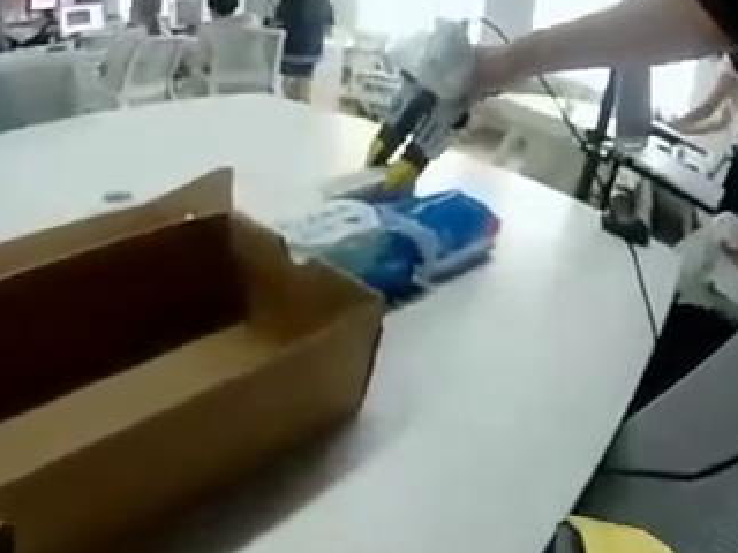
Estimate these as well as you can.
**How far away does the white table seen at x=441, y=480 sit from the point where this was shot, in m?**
0.281 m

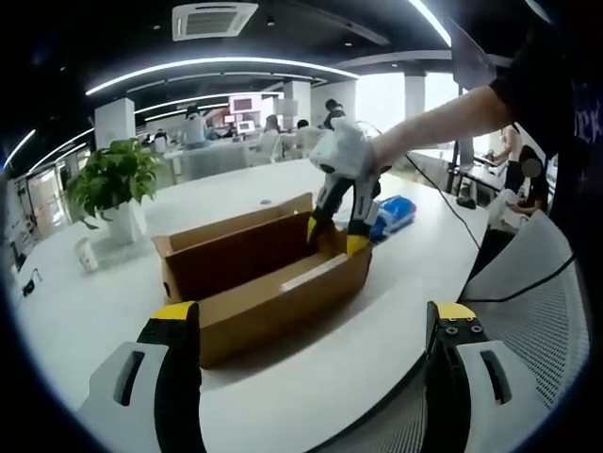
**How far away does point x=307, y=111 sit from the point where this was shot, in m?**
6.337 m

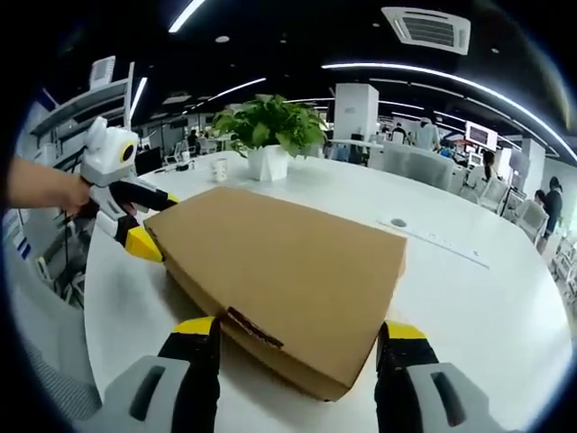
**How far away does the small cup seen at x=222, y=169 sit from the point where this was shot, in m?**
0.640 m

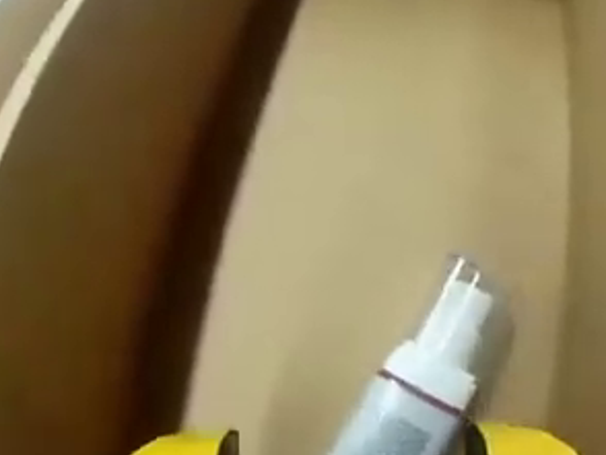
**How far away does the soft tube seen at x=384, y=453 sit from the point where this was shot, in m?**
0.107 m

